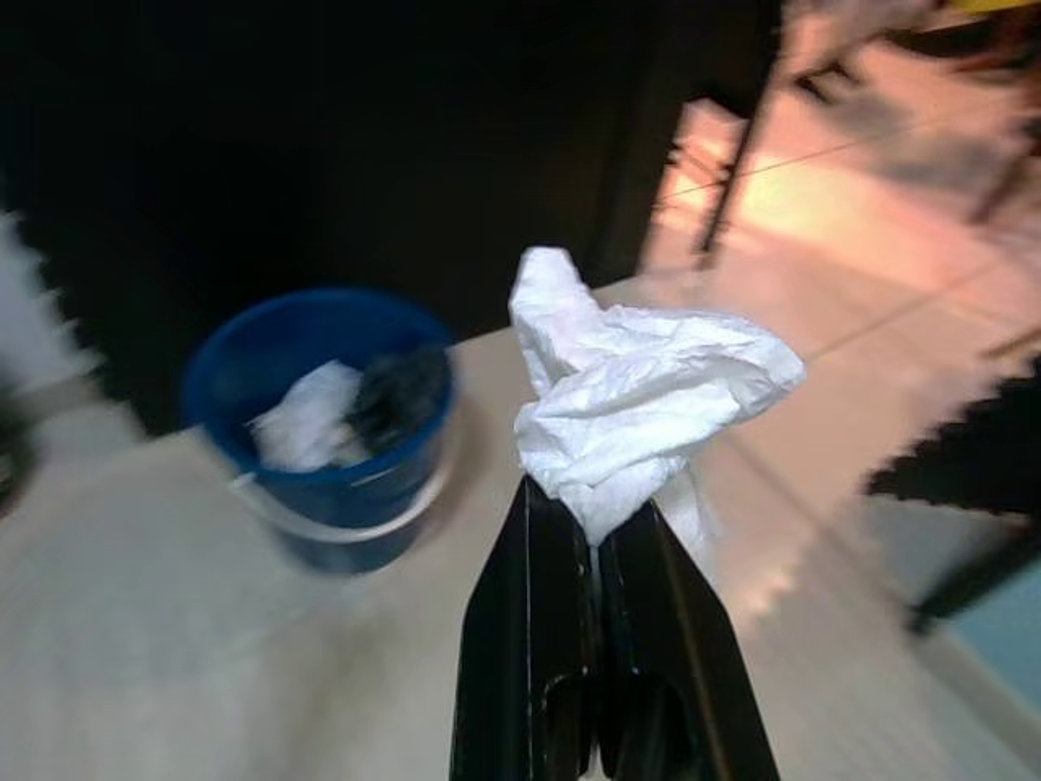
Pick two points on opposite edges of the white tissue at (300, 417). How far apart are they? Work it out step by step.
Physical size ≈ 12.1 cm
Edges: (253, 421), (346, 414)
Apparent size = sqrt((346 - 253)^2 + (421 - 414)^2) = 93 px
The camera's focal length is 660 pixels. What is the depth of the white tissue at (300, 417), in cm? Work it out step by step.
Depth = focal length * physical size / apparent size = 660 * 12.1 / 93 = 85.9 cm
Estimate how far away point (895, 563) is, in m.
0.977
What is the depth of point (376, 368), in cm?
86.1
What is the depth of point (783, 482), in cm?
103.4
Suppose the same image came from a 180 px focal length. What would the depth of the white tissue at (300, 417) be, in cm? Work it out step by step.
Depth = focal length * physical size / apparent size = 180 * 12.1 / 93 = 23.4 cm
